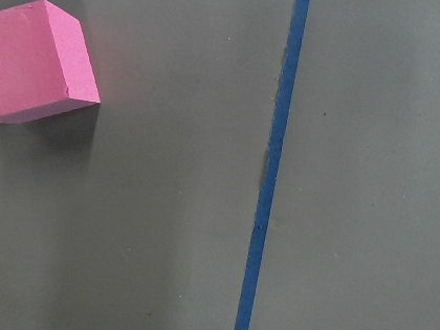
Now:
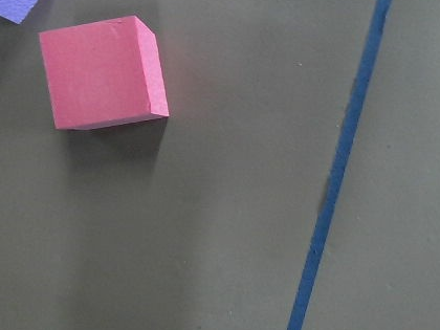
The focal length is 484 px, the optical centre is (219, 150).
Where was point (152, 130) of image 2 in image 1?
[85, 118]
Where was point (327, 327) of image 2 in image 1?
[279, 303]
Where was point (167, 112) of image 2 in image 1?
[96, 98]
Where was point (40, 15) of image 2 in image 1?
out of view
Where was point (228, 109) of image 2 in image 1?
[160, 90]
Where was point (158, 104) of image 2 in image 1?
[82, 89]
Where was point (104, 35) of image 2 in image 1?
[14, 21]
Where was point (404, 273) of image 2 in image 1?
[352, 242]
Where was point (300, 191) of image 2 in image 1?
[239, 167]
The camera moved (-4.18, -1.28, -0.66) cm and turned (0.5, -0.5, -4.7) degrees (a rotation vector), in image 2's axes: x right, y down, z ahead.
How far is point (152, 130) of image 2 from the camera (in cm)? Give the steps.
Match in image 1: (85, 118)
Lens distortion: small
Corrected for the turn = (85, 118) rotated by (-0.5, 0.5, 4.7) degrees = (93, 112)
Disparity in x = 93 − 152 = -59 px
Pixels from centre = 93 − 219 = -126 px
Depth = (focal length × move right − pixels from centre × move ahead) ÷ disparity = (484 × (-4.18) − (-126) × (-0.66)) ÷ (-59) = (-2023.12 − 83.16) ÷ (-59) = -2106.28 ÷ (-59) = 35.7 cm
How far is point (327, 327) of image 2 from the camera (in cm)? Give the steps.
Match in image 1: (279, 303)
Lens distortion: small
Corrected for the turn = (279, 303) rotated by (-0.5, 0.5, 4.7) degrees = (270, 312)
Disparity in x = 270 − 327 = -57 px
Pixels from centre = 270 − 219 = 51 px
Depth = (focal length × move right − pixels from centre × move ahead) ÷ disparity = (484 × (-4.18) − 51 × (-0.66)) ÷ (-57) = (-2023.12 − (-33.66)) ÷ (-57) = -1989.46 ÷ (-57) = 34.9 cm
